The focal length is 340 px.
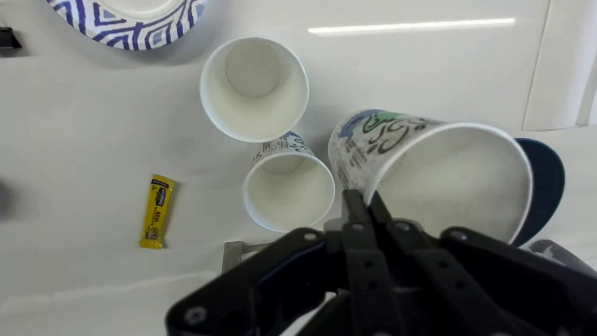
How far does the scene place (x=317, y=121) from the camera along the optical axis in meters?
0.415

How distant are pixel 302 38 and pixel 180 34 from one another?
126 mm

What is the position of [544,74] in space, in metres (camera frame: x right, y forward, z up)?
(0.304, 0.429, 0.121)

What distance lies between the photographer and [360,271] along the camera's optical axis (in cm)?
9.5

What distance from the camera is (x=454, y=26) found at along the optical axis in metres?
0.389

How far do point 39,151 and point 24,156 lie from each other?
1.7cm

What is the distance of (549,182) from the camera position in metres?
0.439

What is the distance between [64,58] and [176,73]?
0.357 ft

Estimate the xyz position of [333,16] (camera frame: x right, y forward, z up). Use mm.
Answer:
(34, 367, 166)

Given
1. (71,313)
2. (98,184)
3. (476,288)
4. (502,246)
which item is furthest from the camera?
(71,313)

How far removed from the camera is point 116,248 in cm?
46.0

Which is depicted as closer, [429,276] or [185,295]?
[429,276]

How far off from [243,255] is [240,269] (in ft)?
1.253

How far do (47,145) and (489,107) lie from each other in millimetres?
531

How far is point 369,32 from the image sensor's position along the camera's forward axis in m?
0.378

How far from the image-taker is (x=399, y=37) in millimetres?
385

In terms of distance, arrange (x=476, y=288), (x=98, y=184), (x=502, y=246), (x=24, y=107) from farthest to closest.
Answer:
(x=98, y=184) → (x=24, y=107) → (x=502, y=246) → (x=476, y=288)

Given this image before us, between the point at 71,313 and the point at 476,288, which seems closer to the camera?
the point at 476,288

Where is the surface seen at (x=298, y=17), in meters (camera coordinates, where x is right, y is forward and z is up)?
(-0.003, 0.363, 0.163)

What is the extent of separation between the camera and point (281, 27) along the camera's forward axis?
1.198ft

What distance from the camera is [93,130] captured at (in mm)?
384

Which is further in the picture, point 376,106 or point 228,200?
point 228,200
